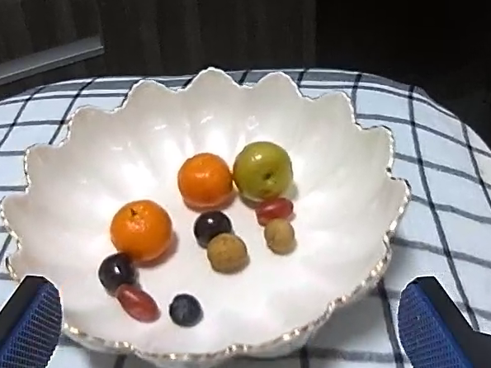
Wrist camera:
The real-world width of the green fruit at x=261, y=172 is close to 1.8 inches.
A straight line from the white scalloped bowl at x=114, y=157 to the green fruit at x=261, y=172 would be 5.3 inches long.
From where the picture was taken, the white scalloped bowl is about 17.0 inches away.
